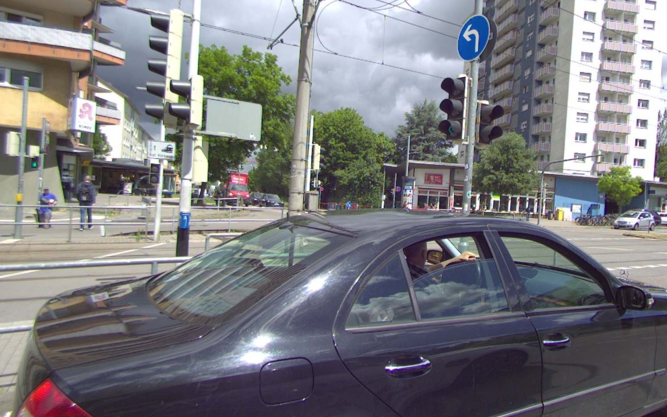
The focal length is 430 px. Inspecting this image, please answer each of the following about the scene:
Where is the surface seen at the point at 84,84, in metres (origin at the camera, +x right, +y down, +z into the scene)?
(-22.33, -10.70, 40.45)

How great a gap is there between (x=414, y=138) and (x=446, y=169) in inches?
891

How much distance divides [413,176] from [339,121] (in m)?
13.1

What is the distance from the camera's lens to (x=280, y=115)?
101 feet

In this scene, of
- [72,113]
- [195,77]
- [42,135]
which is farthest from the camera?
[72,113]

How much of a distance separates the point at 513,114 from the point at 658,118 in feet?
92.9

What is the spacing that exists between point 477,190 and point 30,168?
47252 millimetres

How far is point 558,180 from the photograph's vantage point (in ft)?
183

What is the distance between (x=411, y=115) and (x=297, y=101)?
227ft

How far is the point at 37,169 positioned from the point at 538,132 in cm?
6536

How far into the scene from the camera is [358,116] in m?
63.5

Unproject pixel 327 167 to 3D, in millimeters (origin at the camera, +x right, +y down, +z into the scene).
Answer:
(-700, -5503, 60349)

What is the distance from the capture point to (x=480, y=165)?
1848 inches

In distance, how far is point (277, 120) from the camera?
29.0 metres

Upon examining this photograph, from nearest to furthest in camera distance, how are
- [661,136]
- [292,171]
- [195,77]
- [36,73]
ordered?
[195,77]
[292,171]
[36,73]
[661,136]

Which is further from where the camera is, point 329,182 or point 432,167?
point 329,182

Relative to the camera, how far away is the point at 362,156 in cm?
6213

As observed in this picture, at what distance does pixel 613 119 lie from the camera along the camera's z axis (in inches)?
2397

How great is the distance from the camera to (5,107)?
69.6ft

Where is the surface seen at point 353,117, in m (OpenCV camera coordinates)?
(3.02, -13.02, 64.22)

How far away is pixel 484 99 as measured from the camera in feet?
19.5

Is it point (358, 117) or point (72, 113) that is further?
point (358, 117)

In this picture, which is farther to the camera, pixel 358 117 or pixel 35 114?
pixel 358 117
